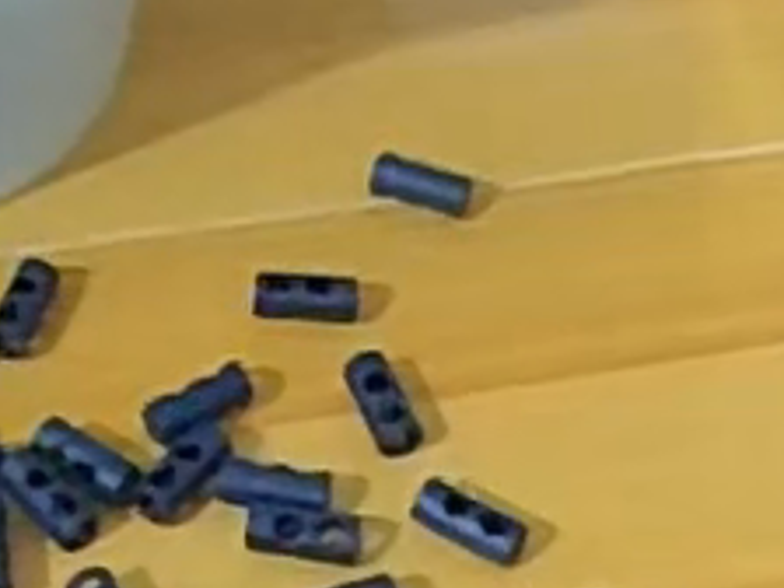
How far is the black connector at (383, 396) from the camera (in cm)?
33.0
